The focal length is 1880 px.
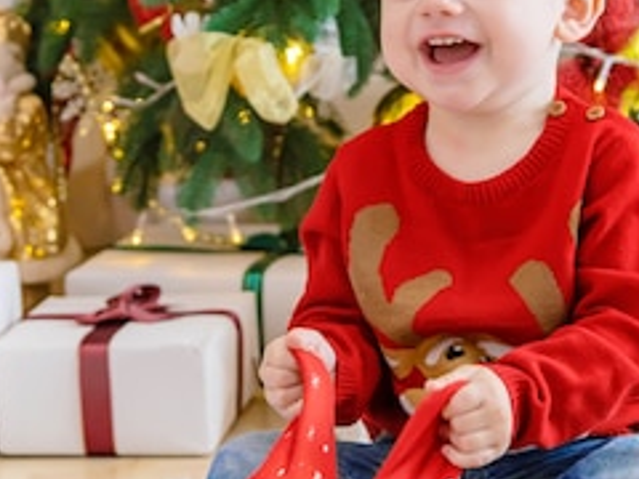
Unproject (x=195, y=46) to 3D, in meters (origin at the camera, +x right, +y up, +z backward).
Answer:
(-0.13, 0.21, -2.07)

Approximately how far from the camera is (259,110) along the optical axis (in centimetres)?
206

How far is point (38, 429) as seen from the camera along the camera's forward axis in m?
1.94

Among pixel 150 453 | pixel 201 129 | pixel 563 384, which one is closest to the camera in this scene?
pixel 563 384

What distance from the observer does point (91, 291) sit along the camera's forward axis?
7.38 feet

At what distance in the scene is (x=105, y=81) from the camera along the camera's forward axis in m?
2.49

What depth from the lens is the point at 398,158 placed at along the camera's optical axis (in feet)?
4.70

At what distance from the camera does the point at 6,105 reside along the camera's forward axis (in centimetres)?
254

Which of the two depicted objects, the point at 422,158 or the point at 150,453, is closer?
the point at 422,158

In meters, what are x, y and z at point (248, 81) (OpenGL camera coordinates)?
(-0.08, 0.17, -2.04)

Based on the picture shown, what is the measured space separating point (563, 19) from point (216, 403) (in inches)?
27.7

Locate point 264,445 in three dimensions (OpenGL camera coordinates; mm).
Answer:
(-40, -154, -1424)

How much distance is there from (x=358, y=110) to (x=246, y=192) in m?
0.27

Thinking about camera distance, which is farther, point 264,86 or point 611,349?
point 264,86

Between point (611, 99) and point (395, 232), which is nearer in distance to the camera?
point (395, 232)

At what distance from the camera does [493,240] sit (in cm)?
138

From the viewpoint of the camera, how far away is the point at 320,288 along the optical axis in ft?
4.76

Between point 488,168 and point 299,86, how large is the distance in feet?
2.45

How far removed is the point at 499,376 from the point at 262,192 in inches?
41.3

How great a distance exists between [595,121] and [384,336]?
0.23 meters

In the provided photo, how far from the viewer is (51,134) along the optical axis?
8.44 feet

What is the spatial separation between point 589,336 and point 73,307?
91cm

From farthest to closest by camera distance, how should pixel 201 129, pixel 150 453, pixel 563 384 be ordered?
1. pixel 201 129
2. pixel 150 453
3. pixel 563 384
